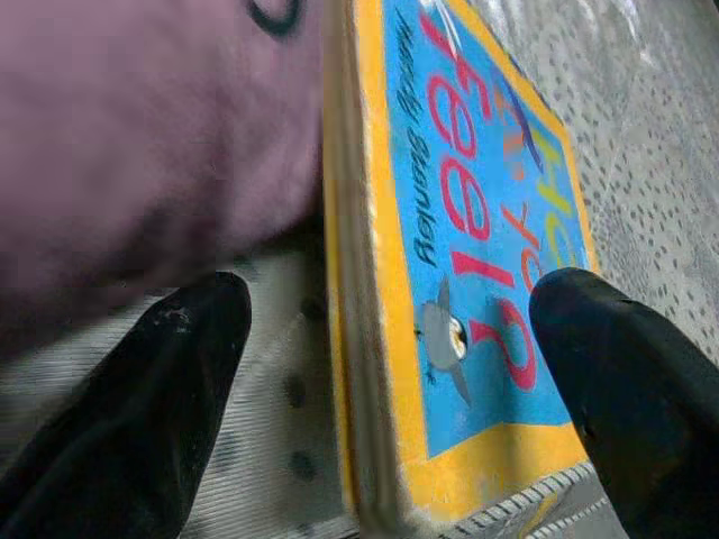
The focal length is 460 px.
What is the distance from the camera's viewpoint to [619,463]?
0.236ft

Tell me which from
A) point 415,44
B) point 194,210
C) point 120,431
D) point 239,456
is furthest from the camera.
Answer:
point 415,44

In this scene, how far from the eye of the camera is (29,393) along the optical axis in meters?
0.082

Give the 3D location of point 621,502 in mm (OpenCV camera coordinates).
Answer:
(41, 37, 72)

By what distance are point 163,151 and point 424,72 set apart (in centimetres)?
8.5

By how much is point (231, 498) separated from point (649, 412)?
8.2cm

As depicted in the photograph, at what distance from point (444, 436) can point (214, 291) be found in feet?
0.172

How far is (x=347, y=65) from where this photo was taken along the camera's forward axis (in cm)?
10.5

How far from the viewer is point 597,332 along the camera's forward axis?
7.6 centimetres

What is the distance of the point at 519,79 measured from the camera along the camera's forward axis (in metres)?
0.195

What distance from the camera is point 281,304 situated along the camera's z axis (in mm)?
120

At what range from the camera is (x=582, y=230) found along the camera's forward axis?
21.2 cm

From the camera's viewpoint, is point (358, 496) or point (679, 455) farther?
point (358, 496)

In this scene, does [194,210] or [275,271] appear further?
[275,271]

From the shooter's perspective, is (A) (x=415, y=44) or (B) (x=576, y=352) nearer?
(B) (x=576, y=352)

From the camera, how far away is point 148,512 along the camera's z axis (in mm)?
63

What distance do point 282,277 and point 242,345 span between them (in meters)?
0.026

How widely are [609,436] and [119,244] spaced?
8.3 centimetres

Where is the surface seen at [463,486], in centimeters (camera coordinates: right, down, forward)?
(2.0, 4.2, 8.9)

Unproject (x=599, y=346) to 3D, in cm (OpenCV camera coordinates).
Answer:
(3.9, 1.3, 7.5)

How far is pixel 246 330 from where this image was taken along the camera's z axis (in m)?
0.104

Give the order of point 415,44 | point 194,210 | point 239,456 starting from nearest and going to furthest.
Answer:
point 194,210 < point 239,456 < point 415,44
